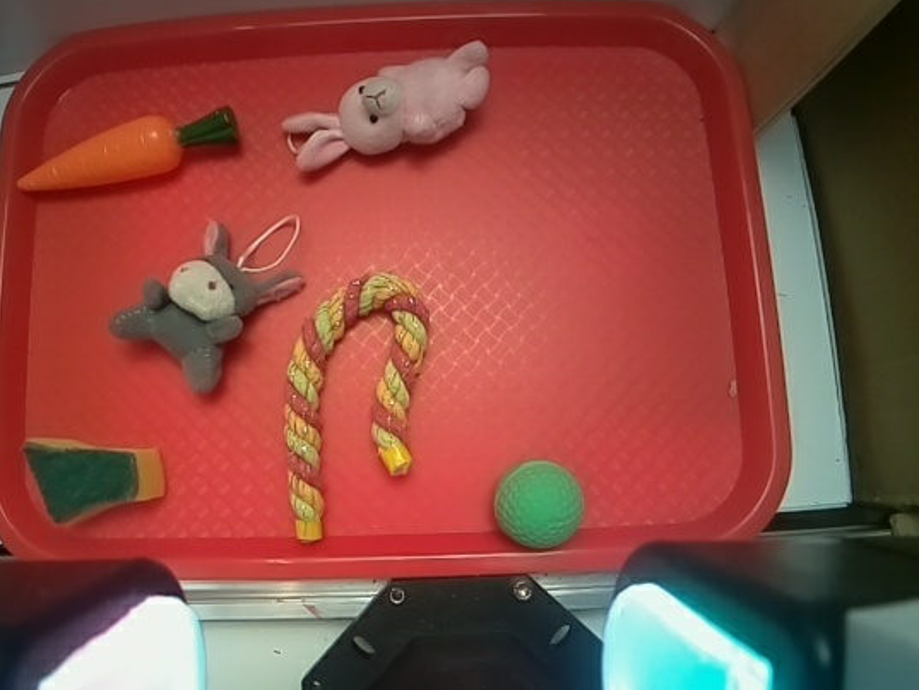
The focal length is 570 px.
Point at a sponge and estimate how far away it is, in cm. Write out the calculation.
Location: (91, 480)
Opposite edges: (35, 481), (165, 481)
Size in the image = 165 - 35 = 130 px
True size ≈ 6.1 cm
Distance = focal length · true size / size in the image = 570 · 6.1 / 130 = 26.7 cm
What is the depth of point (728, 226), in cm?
28.9
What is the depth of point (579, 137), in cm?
29.9
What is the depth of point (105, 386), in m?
0.297
